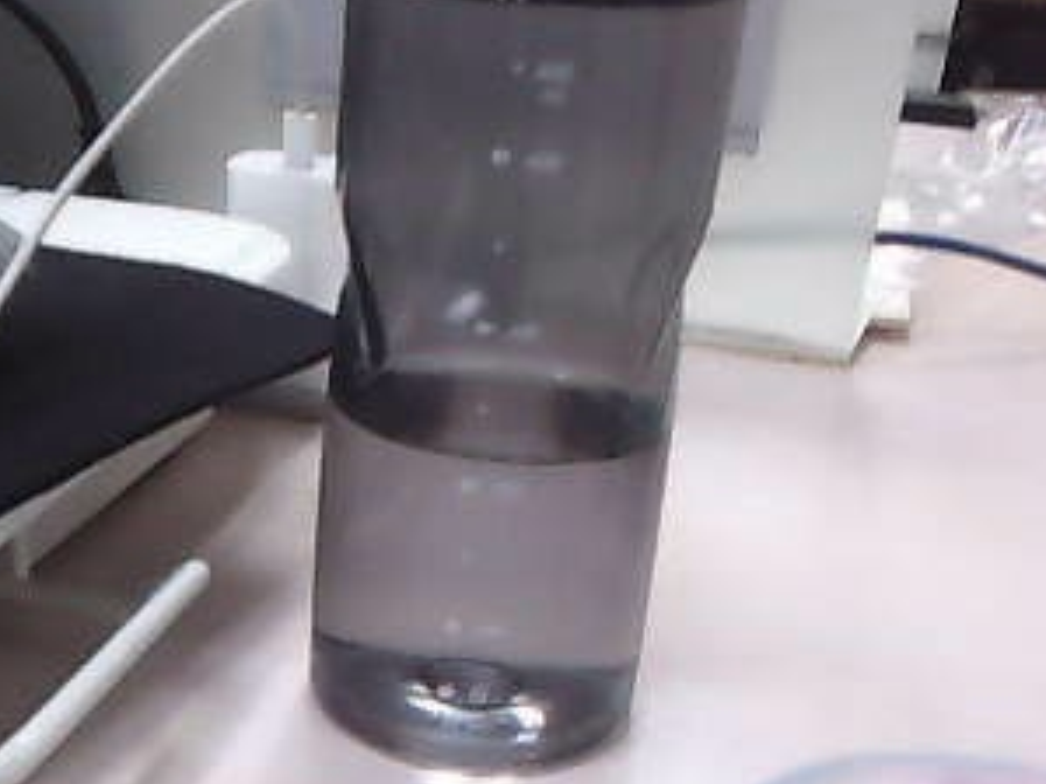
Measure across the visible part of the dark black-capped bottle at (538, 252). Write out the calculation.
Physical size ~ 6.3 cm
Edges: (344, 223), (686, 275)
Apparent size = sqrt((686 - 344)**2 + (275 - 223)**2) = 346 px
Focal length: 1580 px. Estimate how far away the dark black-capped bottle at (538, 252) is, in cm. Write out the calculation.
Depth = focal length * physical size / apparent size = 1580 * 6.3 / 346 = 28.8 cm
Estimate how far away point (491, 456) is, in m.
0.291
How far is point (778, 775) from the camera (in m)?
0.306
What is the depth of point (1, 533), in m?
0.293
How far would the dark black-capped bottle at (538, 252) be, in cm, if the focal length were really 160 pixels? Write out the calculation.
Depth = focal length * physical size / apparent size = 160 * 6.3 / 346 = 2.9 cm
